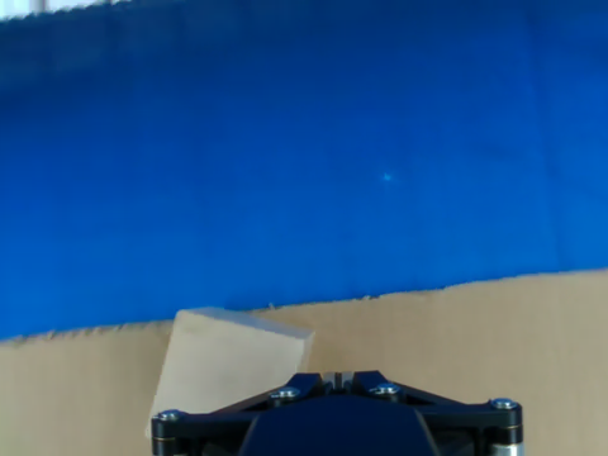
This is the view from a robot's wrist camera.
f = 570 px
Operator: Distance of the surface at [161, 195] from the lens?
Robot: 33.1 cm.
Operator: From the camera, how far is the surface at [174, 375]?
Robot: 26.5 cm.
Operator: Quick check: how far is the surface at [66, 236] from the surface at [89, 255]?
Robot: 1.7 cm.
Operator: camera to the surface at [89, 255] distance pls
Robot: 33.3 cm.
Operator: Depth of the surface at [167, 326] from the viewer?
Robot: 32.3 cm.
